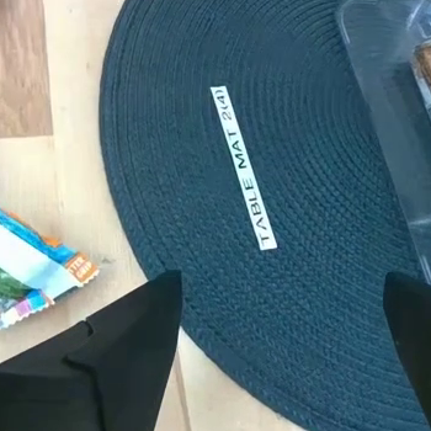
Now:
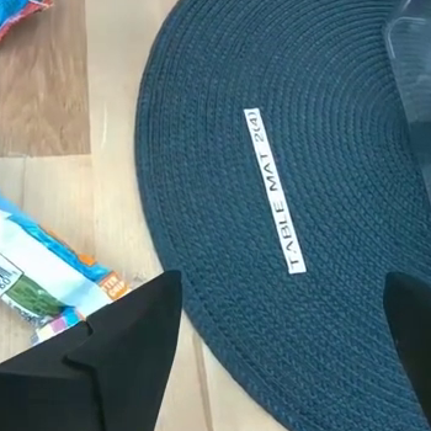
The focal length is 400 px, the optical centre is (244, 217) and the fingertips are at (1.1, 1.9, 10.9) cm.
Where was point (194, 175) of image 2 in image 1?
[161, 154]
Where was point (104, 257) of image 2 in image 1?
[69, 239]
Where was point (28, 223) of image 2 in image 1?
out of view
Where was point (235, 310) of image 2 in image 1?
[207, 288]
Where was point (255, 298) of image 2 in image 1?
[226, 276]
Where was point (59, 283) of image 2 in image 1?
[23, 266]
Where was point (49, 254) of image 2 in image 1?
[12, 236]
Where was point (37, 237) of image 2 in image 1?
out of view
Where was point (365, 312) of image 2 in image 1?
[337, 286]
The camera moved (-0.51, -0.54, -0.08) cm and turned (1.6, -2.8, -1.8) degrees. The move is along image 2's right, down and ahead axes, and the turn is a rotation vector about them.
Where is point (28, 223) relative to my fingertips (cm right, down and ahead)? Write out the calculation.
Same point in image 1: out of view, so can't triangulate
Depth ≈ 15.8 cm
Right of the camera = (x - centre x) · depth / focal length = (28 - 244) · 15.8 / 400 = -8.5 cm
Down from the camera = (y - centre y) · depth / focal length = (223 - 217) · 15.8 / 400 = 0.2 cm
From the fingertips = (right, down, depth) - fingertips = (-8.5, 0.2, 15.8) - (1.1, 1.9, 10.9) = (-9.6, -1.7, 4.9) cm
Between the fingers? no
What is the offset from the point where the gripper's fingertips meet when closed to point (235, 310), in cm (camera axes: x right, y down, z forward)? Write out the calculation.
Same point in image 1: (207, 288)
Lens distortion: small
Corrected for the turn = (207, 288) rotated by (-1.6, 2.8, 1.8) degrees = (224, 298)
Disparity in y = 298 - 310 = -12 px
Pixels from centre = 298 - 217 = 81 px
Depth = (focal length · move down - pixels from centre · move ahead) / disparity = (400 · (-0.54) - 81 · (-0.08)) / (-12) = (-216 - (-6.48)) / (-12) = -209.52 / (-12) = 17.5 cm
Right of the camera = (x - centre x) · depth / focal length = (235 - 244) · 17.5 / 400 = -0.4 cm
Down from the camera = (y - centre y) · depth / focal length = (310 - 217) · 17.5 / 400 = 4.1 cm
From the fingertips = (right, down, depth) - fingertips = (-0.4, 4.1, 17.5) - (1.1, 1.9, 10.9) = (-1.5, 2.2, 6.6) cm
Between the fingers? no
